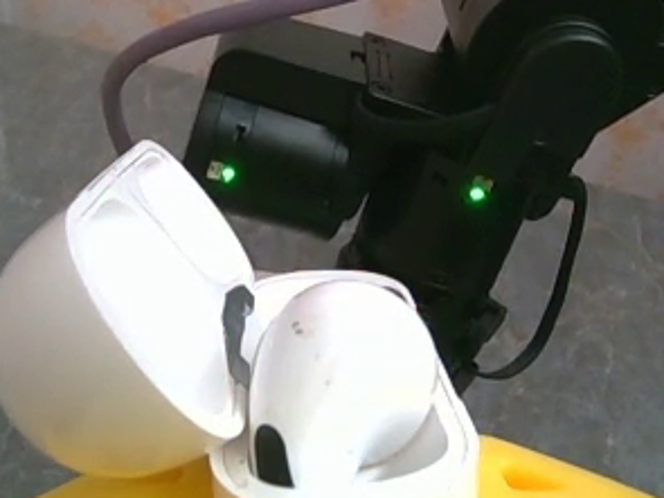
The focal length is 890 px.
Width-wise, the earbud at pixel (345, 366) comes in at 1.5 centimetres.
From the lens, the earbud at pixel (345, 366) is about 7.3 centimetres away.
